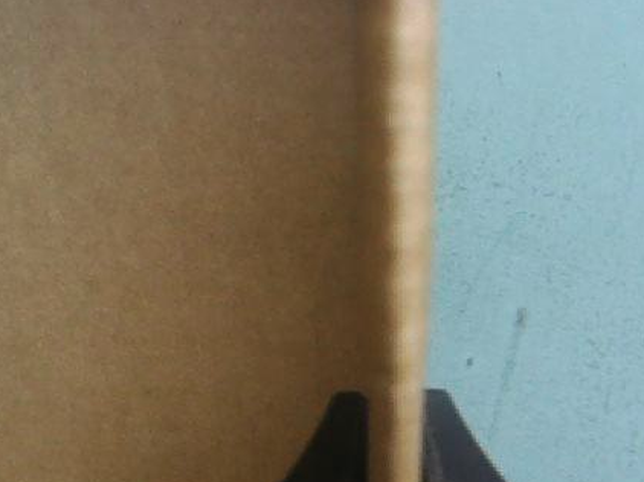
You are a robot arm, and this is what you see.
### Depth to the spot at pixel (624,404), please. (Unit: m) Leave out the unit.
0.386

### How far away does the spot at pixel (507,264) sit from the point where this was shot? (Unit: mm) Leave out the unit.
408

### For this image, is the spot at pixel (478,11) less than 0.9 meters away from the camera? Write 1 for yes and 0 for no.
1

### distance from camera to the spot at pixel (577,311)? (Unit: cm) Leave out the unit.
40.0

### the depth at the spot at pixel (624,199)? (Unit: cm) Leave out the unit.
41.8

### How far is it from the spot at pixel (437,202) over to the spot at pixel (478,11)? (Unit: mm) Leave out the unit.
126

